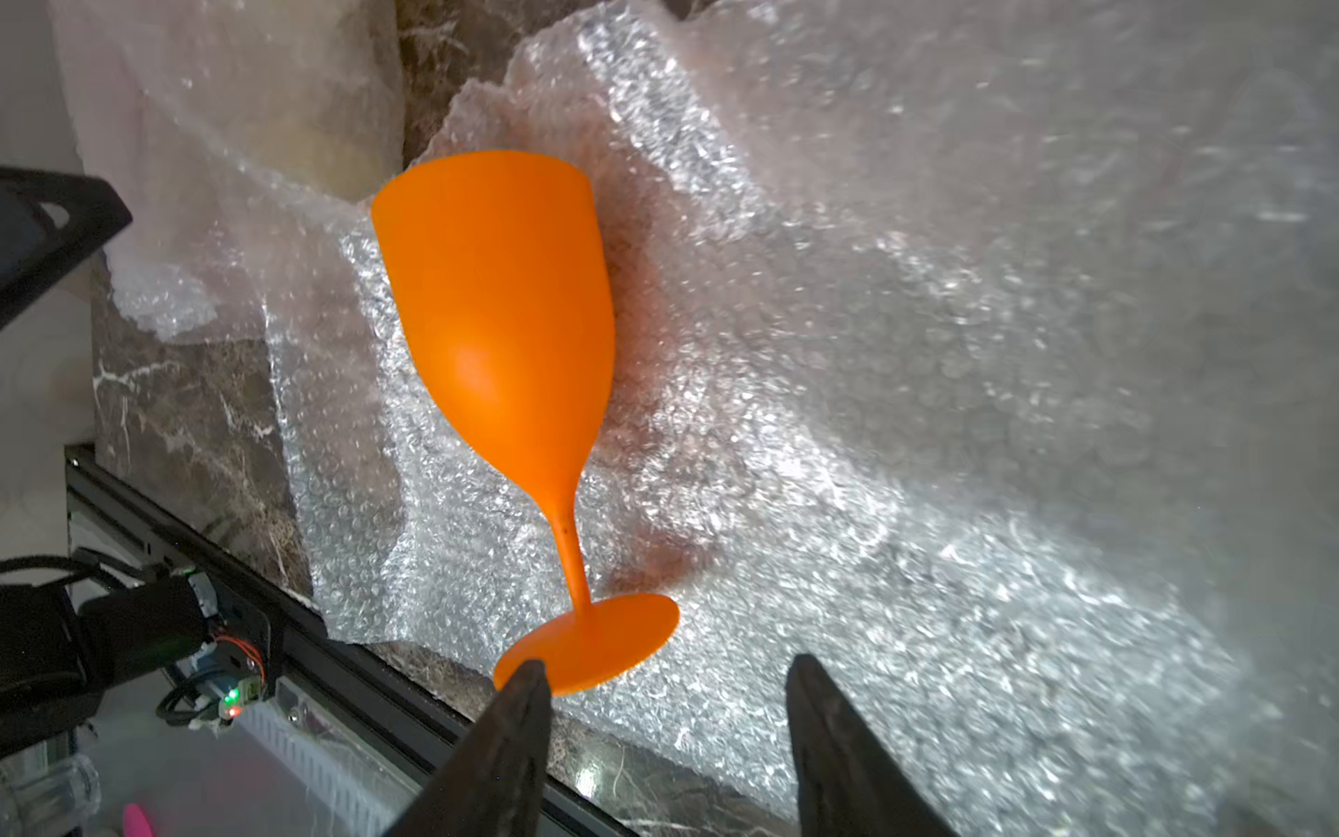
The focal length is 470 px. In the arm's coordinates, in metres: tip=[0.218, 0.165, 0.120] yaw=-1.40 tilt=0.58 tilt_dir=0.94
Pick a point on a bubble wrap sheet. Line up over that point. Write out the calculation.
Bubble wrap sheet: at (964, 460)
Spot straight below the gripper: (775, 535)
Error right in the picture ≈ 0.063 m
Error up in the picture ≈ 0.034 m
Picture right, in the arm's axes = (cos(yaw), sin(yaw)) = (cos(-1.40), sin(-1.40)) = (0.170, -0.985)
Picture up, in the arm's axes = (-sin(yaw), cos(yaw)) = (0.985, 0.170)
Move = error right · picture right + error up · picture up = 0.063 · (0.170, -0.985) + 0.034 · (0.985, 0.170) = (0.044, -0.056) m
Target = tip + move = (0.218, 0.165) + (0.044, -0.056) = (0.262, 0.109) m
Length of the move = √(0.044² + (-0.056)²) = 0.071 m
Lined up before the move (within 0.02 m)? 0.071 ≥ 0.02, so no
